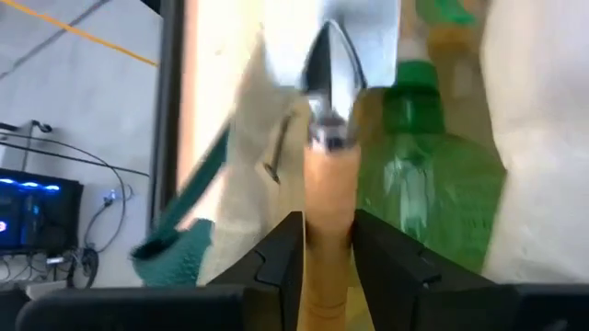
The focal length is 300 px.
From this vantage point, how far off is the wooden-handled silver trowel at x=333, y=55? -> 7.8 centimetres.
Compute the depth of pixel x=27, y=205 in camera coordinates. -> 171.4 centimetres.
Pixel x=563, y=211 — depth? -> 15.6 centimetres.
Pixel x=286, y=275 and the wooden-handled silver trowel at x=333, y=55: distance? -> 5.6 centimetres.
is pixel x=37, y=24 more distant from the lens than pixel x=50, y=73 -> Yep.
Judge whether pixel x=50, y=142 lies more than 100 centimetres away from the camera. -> Yep.
